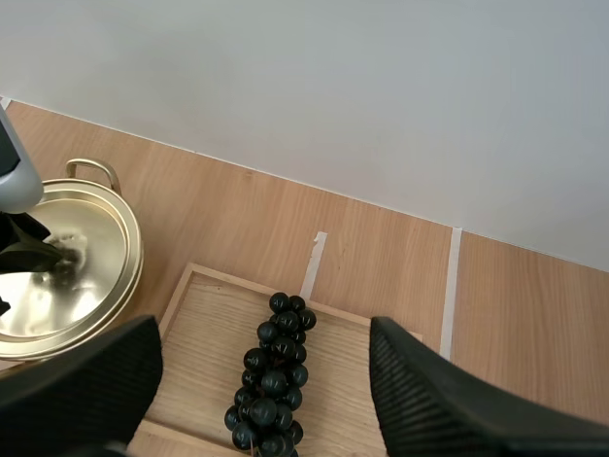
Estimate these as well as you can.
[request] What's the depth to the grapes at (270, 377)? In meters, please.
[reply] ~0.314 meters.
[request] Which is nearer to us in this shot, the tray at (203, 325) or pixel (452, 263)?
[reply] The tray at (203, 325).
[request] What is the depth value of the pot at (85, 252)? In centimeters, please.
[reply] ~34.6 centimeters.
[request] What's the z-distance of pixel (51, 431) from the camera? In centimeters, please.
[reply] ~6.9 centimeters.
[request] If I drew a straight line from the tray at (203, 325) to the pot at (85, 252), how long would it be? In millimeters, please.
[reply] ~132 millimeters.
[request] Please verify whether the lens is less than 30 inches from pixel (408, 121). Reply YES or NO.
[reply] YES.
